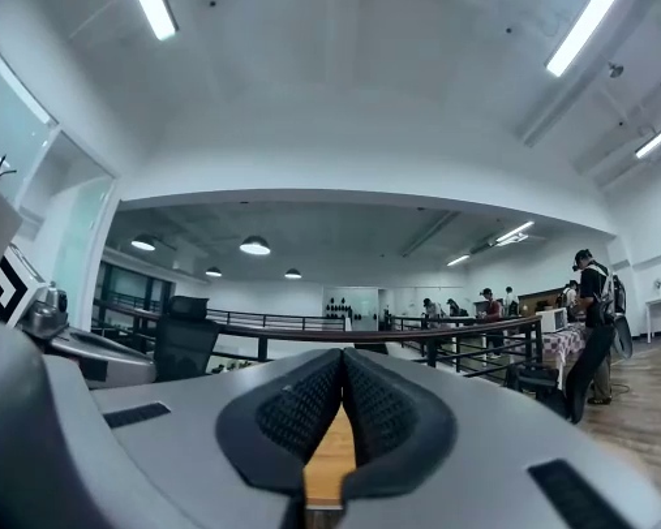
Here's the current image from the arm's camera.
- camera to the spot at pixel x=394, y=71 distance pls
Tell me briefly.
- Relative to the camera, the spot at pixel x=394, y=71 sits at a depth of 1.92 m.
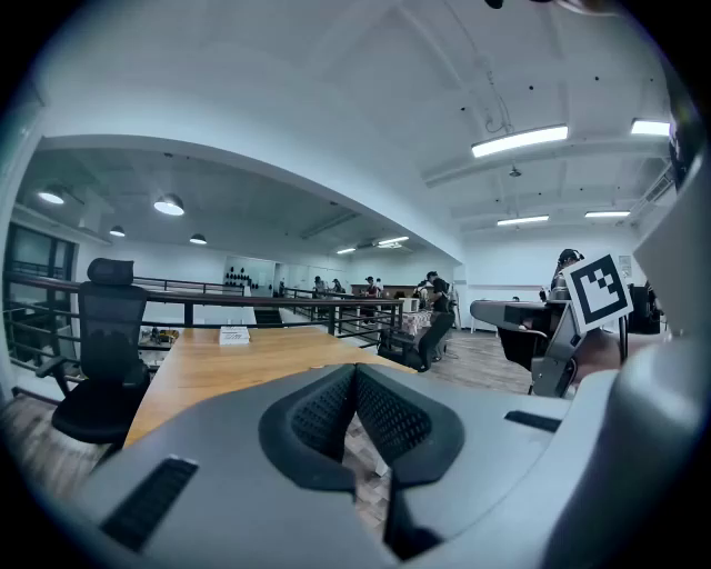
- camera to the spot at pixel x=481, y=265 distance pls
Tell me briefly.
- Relative to the camera, the spot at pixel x=481, y=265 sits at a depth of 5.27 m.
